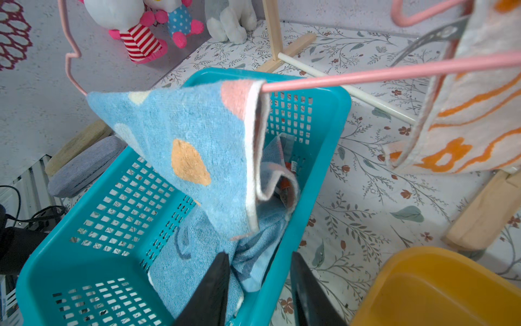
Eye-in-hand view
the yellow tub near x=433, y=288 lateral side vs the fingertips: right
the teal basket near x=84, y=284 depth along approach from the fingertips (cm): 7.0
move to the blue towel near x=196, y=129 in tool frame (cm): left by 4.8, up by 4.5, forward by 6.9
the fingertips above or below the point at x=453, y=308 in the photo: above
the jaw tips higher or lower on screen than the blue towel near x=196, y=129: lower
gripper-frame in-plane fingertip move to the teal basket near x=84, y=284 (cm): left by 21.3, down by 13.8
